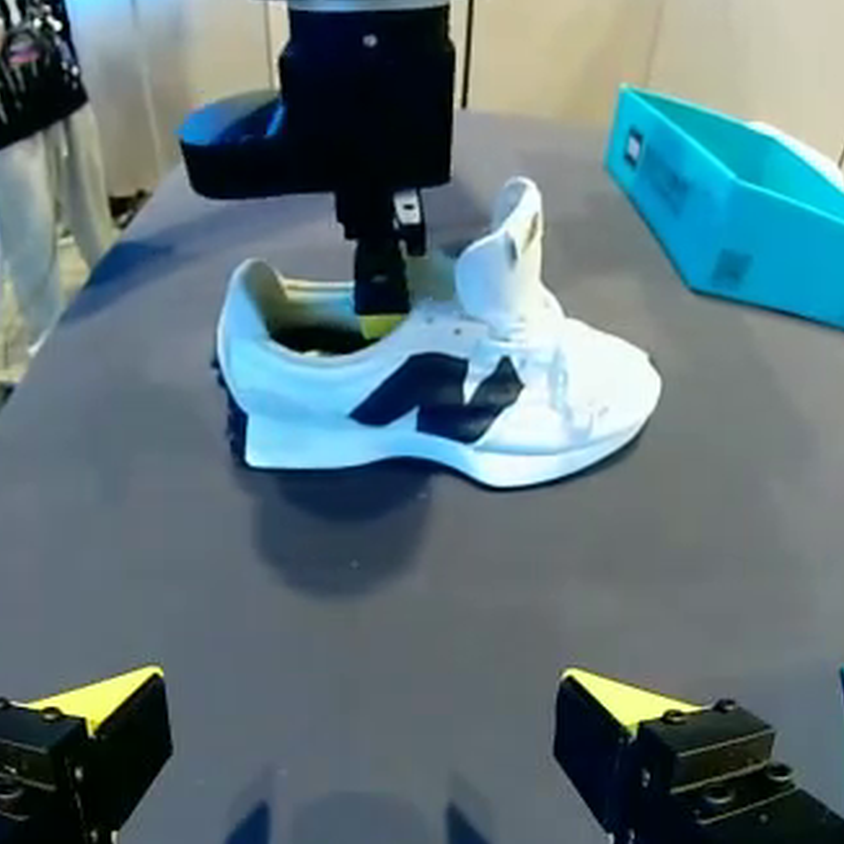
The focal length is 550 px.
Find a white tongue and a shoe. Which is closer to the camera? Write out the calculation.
White tongue: pixel (498, 270), depth ≈ 25.2 cm
Shoe: pixel (488, 387), depth ≈ 30.4 cm
Compare the depths: 25.2 < 30.4
Closer to the camera: white tongue
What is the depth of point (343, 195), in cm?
20.3
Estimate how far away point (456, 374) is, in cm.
29.5
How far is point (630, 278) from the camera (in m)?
0.49
